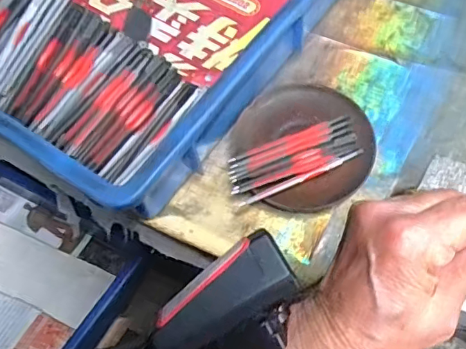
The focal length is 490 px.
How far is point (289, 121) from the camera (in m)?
0.393
